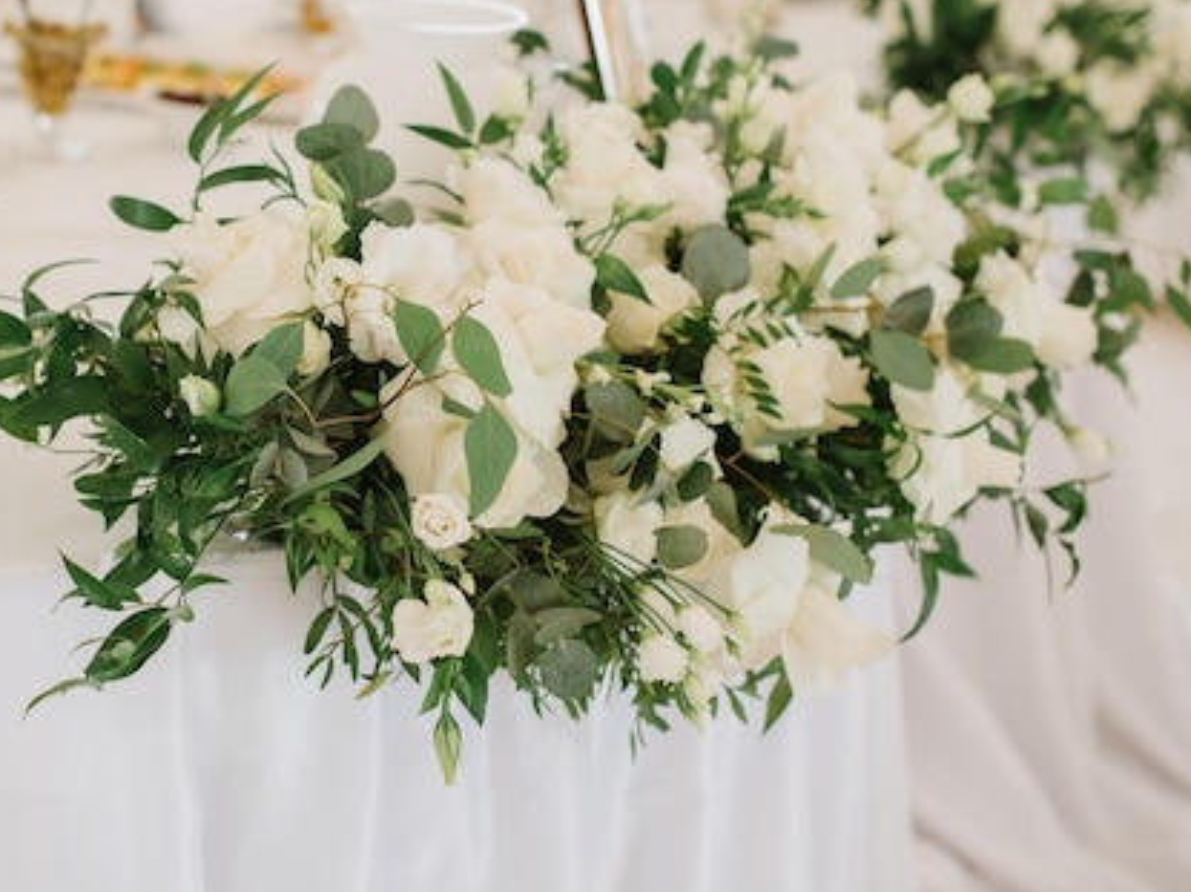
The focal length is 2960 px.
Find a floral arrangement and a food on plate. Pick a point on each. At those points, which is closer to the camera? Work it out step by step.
Floral arrangement: pixel (555, 385), depth ≈ 173.0 cm
Food on plate: pixel (176, 78), depth ≈ 276.6 cm
Compare the depths: 173.0 < 276.6
Closer to the camera: floral arrangement
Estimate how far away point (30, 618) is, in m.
1.814
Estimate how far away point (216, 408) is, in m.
1.711
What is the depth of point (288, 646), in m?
1.839
